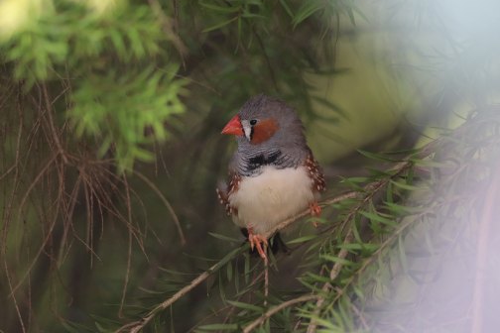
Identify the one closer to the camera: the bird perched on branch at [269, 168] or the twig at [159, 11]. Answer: twig
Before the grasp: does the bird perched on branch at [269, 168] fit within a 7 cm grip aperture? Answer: Yes
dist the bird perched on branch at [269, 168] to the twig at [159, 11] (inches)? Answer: 7.6
